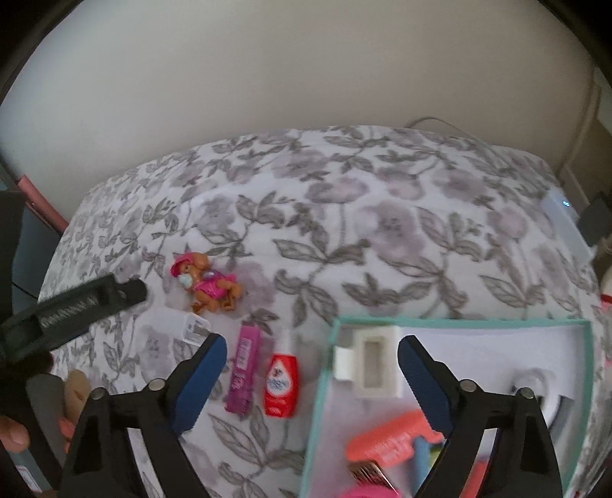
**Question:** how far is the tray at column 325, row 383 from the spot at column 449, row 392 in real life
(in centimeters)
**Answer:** 10.9cm

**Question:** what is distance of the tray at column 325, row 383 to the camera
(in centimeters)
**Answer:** 15.6cm

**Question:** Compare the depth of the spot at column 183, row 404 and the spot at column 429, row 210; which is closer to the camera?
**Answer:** the spot at column 183, row 404

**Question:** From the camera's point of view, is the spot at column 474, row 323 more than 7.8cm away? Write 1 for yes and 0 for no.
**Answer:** 1

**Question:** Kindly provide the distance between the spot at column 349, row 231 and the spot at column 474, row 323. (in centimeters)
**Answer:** 14.7cm

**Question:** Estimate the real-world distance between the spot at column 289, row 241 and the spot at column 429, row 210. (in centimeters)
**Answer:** 15.7cm

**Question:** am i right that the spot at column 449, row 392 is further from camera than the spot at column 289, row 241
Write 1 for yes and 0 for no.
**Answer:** 0

